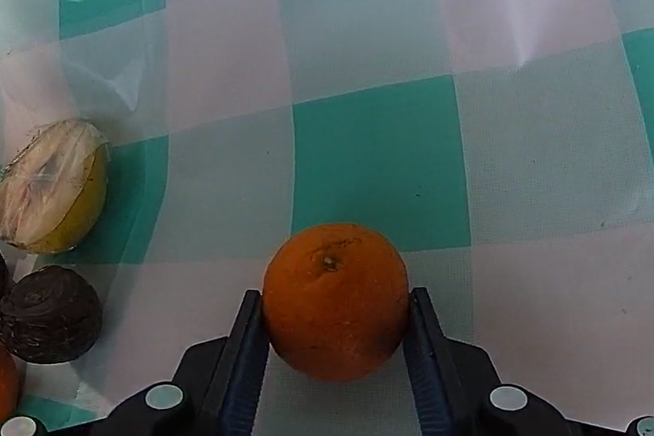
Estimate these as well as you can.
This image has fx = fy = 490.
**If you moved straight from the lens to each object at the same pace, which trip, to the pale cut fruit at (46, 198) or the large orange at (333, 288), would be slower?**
the pale cut fruit

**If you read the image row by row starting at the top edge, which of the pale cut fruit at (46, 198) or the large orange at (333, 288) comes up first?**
the pale cut fruit

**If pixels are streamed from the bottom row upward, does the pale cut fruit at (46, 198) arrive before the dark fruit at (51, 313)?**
no

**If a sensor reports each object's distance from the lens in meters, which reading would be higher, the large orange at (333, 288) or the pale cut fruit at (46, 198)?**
the pale cut fruit

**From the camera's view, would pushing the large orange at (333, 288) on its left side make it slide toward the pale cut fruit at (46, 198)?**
no

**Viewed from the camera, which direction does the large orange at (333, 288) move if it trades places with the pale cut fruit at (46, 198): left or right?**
left

